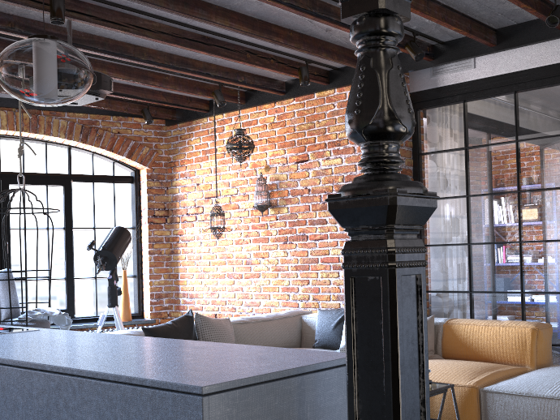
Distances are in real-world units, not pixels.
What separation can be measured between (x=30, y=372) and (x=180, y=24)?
330 cm

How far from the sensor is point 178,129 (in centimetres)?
770

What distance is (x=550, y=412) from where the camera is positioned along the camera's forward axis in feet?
12.3

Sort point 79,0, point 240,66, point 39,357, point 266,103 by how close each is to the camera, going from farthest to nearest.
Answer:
point 266,103, point 240,66, point 79,0, point 39,357

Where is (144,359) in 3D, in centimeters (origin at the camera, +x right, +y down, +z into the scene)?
(-39, 43, 208)

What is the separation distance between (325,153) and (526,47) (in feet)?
6.16

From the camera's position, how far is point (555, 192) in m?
5.11

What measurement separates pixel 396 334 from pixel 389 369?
0.26ft

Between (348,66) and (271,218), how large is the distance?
61.8 inches

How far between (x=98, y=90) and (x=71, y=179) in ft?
10.5

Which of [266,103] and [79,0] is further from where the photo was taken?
[266,103]

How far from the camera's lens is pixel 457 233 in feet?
18.5

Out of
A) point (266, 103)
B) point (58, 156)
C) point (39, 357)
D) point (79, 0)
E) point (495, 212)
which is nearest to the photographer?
point (39, 357)

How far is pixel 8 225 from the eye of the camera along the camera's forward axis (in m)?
7.21

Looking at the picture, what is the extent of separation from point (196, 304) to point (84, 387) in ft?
18.2

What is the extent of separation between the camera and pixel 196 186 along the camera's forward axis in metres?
7.47

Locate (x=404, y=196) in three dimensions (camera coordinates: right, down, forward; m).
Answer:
(0.28, -0.03, 1.60)

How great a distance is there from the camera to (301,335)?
5968 mm

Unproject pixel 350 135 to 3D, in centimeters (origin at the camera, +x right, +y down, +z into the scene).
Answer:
(17, -18, 170)

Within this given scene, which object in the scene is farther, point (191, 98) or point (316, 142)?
point (191, 98)

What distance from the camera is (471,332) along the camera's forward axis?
4902 millimetres

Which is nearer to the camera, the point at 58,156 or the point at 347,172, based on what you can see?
the point at 347,172

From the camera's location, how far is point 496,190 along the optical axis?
542cm
